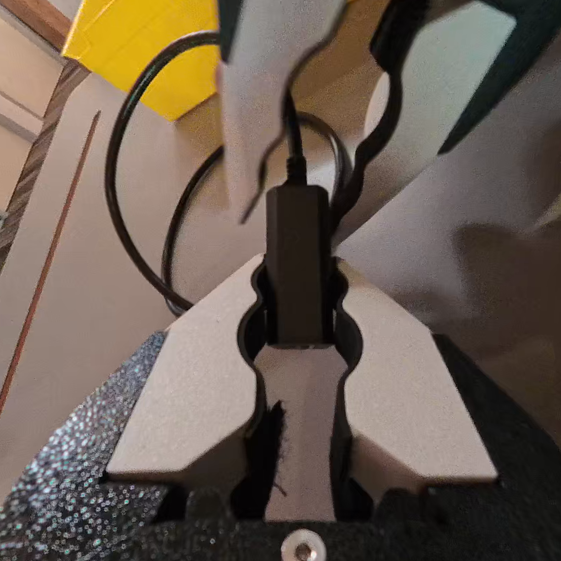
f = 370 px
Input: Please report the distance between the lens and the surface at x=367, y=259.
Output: 7.5 in
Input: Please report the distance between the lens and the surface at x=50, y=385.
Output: 13.9 in
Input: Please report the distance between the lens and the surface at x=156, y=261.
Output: 12.6 in
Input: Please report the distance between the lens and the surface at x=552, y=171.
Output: 5.9 in
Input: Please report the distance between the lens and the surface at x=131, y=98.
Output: 7.5 in
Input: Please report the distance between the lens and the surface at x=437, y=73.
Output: 4.4 in
